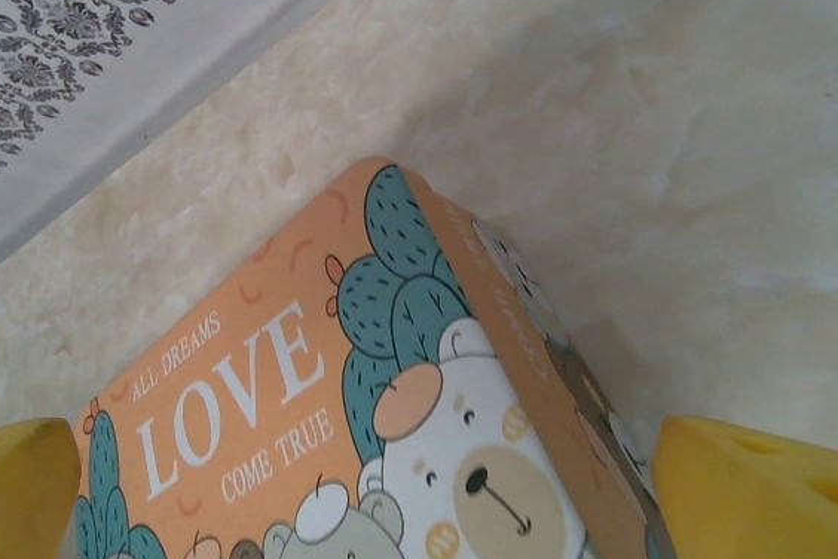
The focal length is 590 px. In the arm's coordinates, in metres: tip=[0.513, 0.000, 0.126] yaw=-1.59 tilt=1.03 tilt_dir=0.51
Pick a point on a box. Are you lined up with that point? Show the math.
Box: at (327, 421)
Going straight down, the gripper lands at: (487, 448)
Offset right in the picture ≈ -0.044 m
Offset up in the picture ≈ 0.007 m
Picture right, in the arm's axes = (cos(yaw), sin(yaw)) = (cos(-1.59), sin(-1.59)) = (-0.019, -1.000)
Picture up, in the arm's axes = (-sin(yaw), cos(yaw)) = (1.000, -0.019)
Move = offset right × picture right + offset up × picture up = -0.044 × (-0.019, -1.000) + 0.007 × (1.000, -0.019) = (0.008, 0.044) m
Target = tip + move = (0.513, 0.000) + (0.008, 0.044) = (0.521, 0.044) m
Length of the move = √(0.008² + 0.044²) = 0.045 m
Lined up (within 0.02 m)? 0.045 ≥ 0.02, so no
